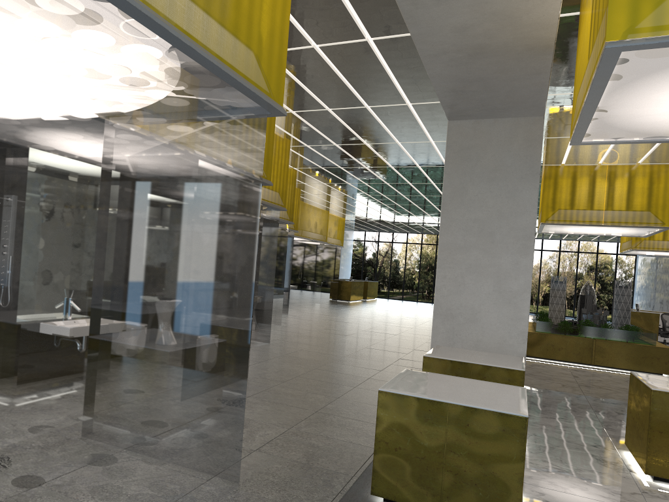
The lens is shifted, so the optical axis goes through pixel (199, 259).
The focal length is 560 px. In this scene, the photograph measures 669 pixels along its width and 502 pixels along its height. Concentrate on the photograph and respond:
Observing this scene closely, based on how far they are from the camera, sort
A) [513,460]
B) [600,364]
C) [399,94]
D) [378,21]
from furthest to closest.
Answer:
[600,364] → [399,94] → [378,21] → [513,460]

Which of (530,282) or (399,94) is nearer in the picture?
(530,282)

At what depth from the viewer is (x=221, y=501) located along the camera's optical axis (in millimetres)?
5334

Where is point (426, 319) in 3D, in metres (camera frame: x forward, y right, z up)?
(29.26, 11.91, -3.17)

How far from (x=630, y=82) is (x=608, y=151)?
12064 mm

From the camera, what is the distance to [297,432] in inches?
305

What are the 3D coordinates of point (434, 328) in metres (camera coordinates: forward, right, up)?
(10.90, 4.59, -1.35)

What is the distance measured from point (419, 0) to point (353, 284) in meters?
35.7

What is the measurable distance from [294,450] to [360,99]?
26.0 ft

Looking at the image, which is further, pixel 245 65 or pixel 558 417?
pixel 558 417

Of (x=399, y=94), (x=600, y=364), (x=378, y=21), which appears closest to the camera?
(x=378, y=21)

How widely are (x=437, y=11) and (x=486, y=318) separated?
6.22 metres

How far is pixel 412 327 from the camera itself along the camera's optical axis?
24.6 m

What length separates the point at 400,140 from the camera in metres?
15.1

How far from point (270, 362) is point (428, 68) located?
729 centimetres

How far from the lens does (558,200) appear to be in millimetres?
16605

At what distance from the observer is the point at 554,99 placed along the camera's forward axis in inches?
423

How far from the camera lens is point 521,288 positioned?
1019 centimetres

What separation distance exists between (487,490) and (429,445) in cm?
58

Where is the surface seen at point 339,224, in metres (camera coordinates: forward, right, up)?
(38.56, 9.72, 2.42)

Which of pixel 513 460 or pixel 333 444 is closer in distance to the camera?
pixel 513 460

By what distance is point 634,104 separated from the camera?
5481 mm

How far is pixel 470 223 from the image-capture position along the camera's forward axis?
1065 centimetres
